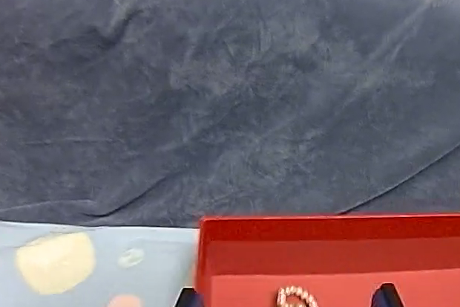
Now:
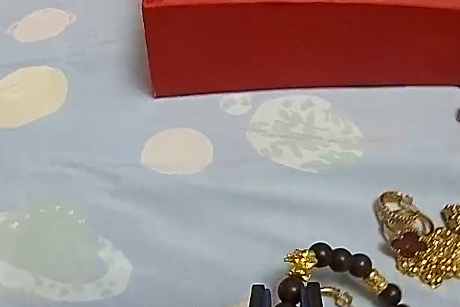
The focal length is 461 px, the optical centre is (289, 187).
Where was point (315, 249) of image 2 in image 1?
out of view
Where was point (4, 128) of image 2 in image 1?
out of view
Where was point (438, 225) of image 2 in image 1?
out of view
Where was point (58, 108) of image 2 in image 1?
out of view
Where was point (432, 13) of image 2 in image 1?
out of view
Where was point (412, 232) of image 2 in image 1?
out of view
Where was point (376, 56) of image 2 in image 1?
out of view
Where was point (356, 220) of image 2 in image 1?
out of view
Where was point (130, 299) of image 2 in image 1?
out of view
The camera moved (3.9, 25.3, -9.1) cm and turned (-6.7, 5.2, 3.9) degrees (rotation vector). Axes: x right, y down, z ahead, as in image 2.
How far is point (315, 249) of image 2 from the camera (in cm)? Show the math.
In image 1: out of view, so can't triangulate
Depth by eye ≈ 15.5 cm
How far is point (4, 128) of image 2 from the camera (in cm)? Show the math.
In image 1: out of view, so can't triangulate
Depth by eye ≈ 18.1 cm
